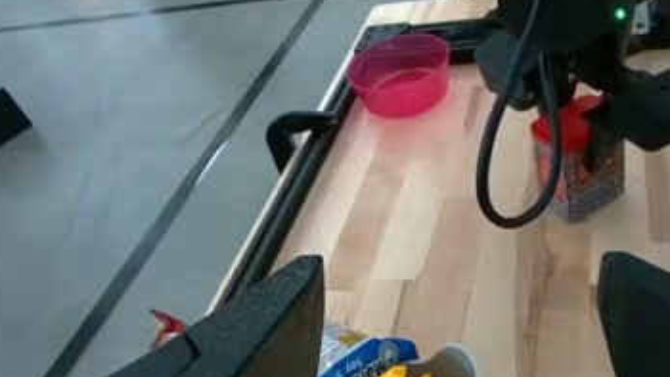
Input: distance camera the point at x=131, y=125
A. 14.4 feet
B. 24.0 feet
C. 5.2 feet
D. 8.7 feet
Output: D
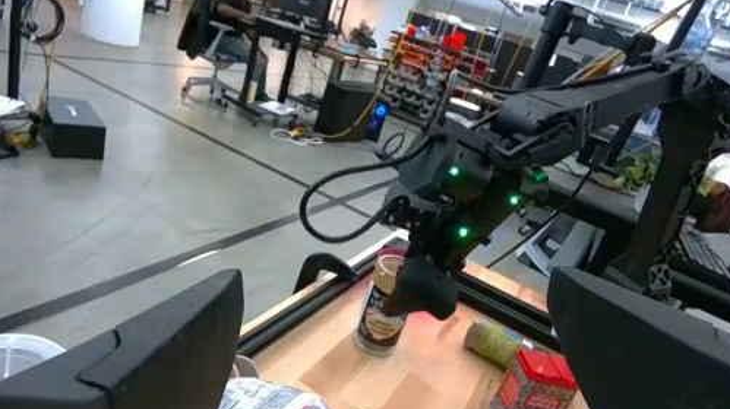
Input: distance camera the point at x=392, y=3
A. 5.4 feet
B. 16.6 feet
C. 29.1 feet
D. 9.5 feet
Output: B
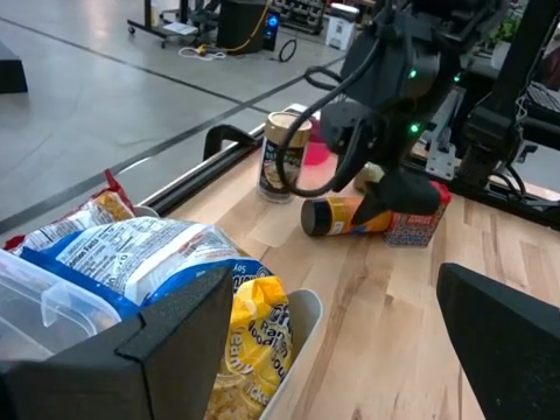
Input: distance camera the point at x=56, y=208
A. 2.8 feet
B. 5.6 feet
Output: B
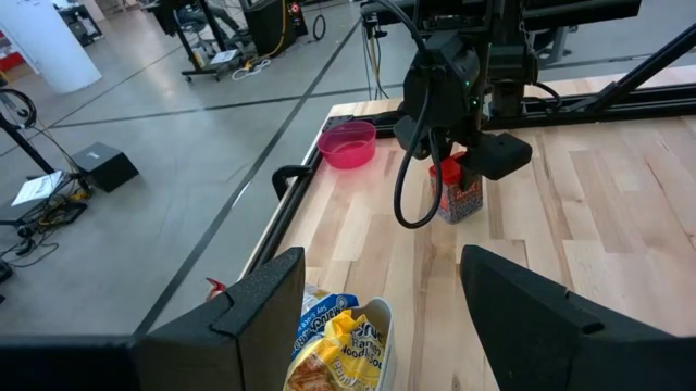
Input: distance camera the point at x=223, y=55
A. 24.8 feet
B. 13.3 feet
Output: B
